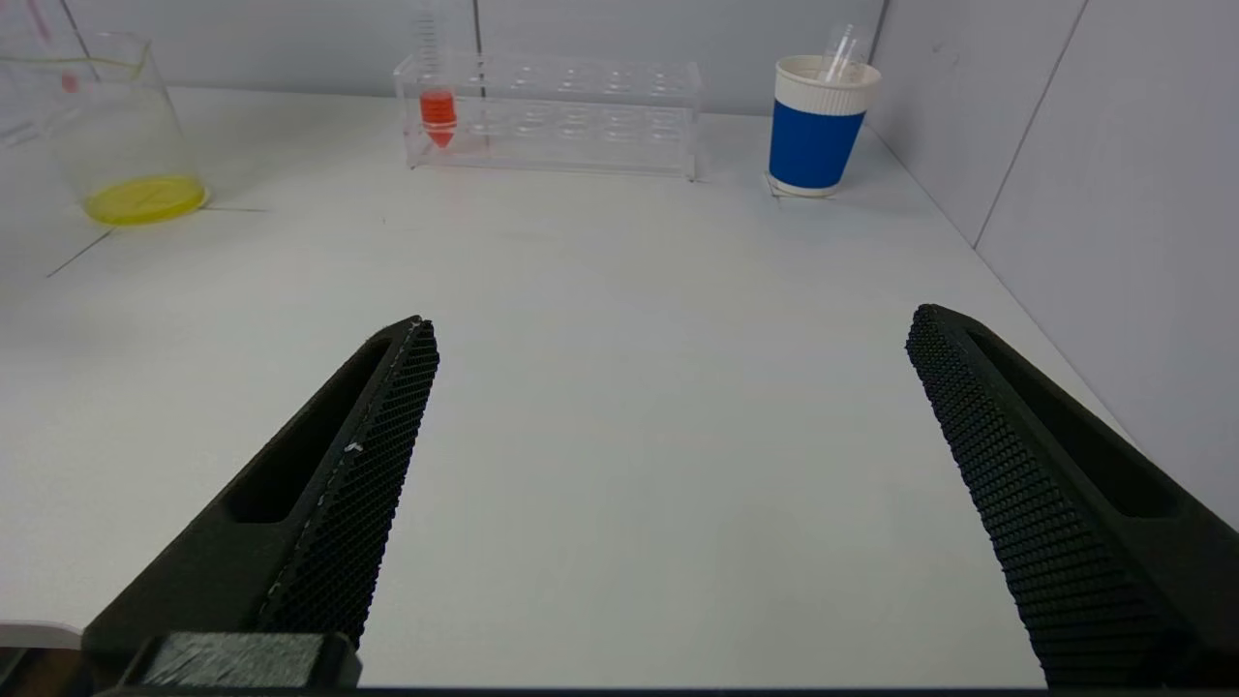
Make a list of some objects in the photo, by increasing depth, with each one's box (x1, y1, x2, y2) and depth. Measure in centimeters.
1. clear plastic beaker: [0, 33, 207, 225], 37.7 cm
2. blue paper cup: [769, 55, 881, 197], 46.0 cm
3. clear plastic tube: [413, 0, 457, 148], 49.7 cm
4. red liquid centrifuge tube: [420, 89, 457, 148], 49.9 cm
5. clear test tube rack: [394, 52, 701, 180], 60.4 cm
6. clear plastic tube: [817, 23, 872, 84], 61.8 cm

